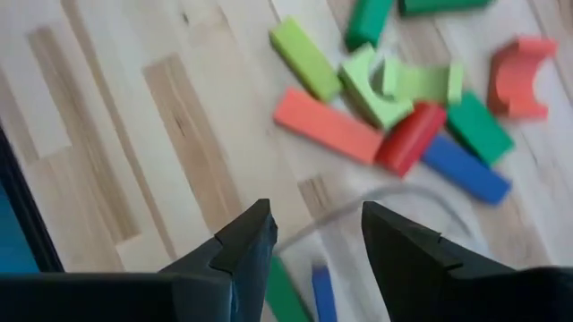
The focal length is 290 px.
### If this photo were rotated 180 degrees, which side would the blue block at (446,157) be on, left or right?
left

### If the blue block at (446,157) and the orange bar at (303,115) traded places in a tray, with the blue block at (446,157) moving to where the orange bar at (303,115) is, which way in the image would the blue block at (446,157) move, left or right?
left

